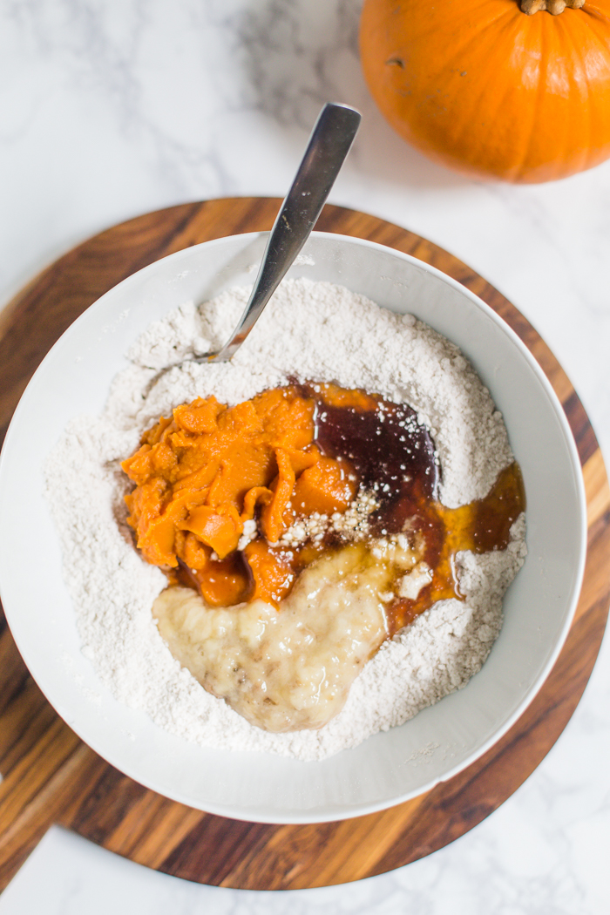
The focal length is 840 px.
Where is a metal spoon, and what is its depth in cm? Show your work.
Location: (297, 215)
Edge pixels: (224, 362), (349, 107)
Size in the image = sqrt((349 - 224)^2 + (362 - 107)^2) = 284 px
Real size: about 11.1 cm
Distance from the camera = focal length * real size / size in the image = 840 * 11.1 / 284 = 32.8 cm
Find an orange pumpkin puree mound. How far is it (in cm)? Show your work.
Location: (233, 490)
Edge pixels: (147, 561), (359, 392)
Size in the image = sqrt((359 - 147)^2 + (561 - 392)^2) = 271 px
Real size: about 11.9 cm
Distance from the camera = focal length * real size / size in the image = 840 * 11.9 / 271 = 36.9 cm
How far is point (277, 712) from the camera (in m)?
0.35
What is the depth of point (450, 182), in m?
0.39
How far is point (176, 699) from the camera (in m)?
0.36
